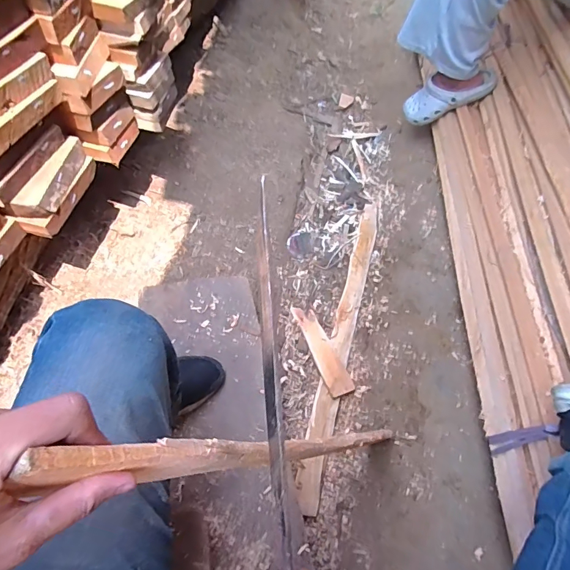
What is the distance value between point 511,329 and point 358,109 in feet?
3.387

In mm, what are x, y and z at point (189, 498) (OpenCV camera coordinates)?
(-165, 370, 708)

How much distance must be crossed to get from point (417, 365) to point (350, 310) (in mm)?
216

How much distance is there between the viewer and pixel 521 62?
111.8cm

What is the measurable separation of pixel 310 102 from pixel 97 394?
1.429 metres

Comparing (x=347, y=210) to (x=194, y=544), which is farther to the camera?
(x=347, y=210)

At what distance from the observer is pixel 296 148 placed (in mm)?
1298

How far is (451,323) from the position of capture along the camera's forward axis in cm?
100.2

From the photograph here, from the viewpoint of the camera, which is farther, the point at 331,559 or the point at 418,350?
the point at 418,350

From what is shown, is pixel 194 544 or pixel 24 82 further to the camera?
pixel 24 82

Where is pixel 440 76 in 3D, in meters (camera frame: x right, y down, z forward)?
(0.437, -0.587, 1.147)

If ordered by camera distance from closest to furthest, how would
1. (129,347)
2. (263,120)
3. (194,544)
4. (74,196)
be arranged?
(129,347)
(194,544)
(74,196)
(263,120)

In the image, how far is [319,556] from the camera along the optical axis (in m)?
0.840

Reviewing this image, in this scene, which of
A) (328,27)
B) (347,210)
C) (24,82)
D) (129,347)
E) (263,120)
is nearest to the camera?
(129,347)

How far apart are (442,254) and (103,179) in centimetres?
93.5

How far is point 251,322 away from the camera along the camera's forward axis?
0.885 meters

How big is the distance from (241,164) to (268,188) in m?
0.153

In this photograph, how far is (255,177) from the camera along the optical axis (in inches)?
48.17

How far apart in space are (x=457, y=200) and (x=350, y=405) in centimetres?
59.0

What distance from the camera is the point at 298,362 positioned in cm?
102.4

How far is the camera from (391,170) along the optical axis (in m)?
1.323

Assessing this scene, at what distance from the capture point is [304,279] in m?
1.142

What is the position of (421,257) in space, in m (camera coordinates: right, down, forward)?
(0.378, -0.077, 1.133)
